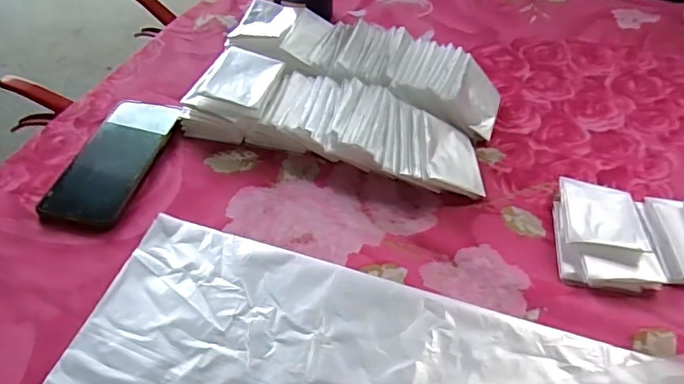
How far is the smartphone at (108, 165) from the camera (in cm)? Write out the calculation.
Opposite edges: (164, 105), (71, 223)
Physical size parallel to the image plane: about 14.7 cm
Size in the image = sqrt((164 - 71)^2 + (223 - 105)^2) = 150 px
Focal length: about 530 px
Distance = focal length * physical size / size in the image = 530 * 14.7 / 150 = 51.9 cm
